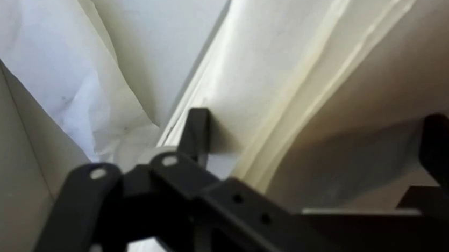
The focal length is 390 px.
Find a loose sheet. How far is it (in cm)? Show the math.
Pixel: (54, 56)
Opposite edges: (27, 90), (105, 29)
Apparent size = sqrt((105 - 27)**2 + (90 - 29)**2) = 99 px
Actual size ~ 8.4 cm
Distance from the camera = focal length * actual size / apparent size = 390 * 8.4 / 99 = 33.1 cm
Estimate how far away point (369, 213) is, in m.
0.10
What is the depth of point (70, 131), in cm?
34.6
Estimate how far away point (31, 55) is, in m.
0.32
